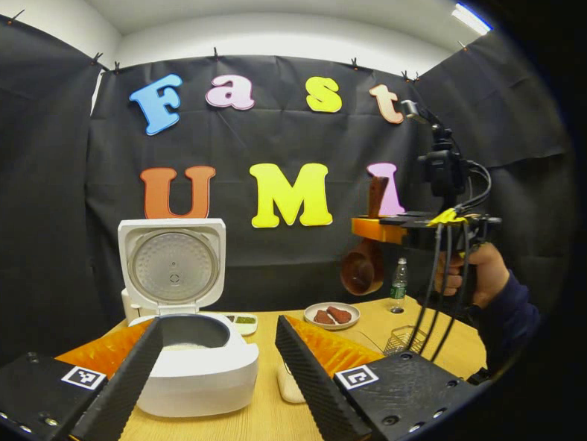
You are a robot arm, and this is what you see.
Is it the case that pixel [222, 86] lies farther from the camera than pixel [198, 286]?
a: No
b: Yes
b: Yes
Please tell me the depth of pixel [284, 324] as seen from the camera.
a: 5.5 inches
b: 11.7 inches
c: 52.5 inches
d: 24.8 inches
a: 5.5 inches
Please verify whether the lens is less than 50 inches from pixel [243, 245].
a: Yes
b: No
a: Yes
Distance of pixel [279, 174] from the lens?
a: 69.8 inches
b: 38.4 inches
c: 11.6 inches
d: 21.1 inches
b: 38.4 inches
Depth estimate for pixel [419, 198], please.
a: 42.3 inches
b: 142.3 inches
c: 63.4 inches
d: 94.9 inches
a: 42.3 inches
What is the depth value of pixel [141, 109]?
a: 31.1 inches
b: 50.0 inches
a: 31.1 inches
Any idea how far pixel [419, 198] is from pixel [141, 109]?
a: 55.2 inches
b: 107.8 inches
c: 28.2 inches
a: 55.2 inches
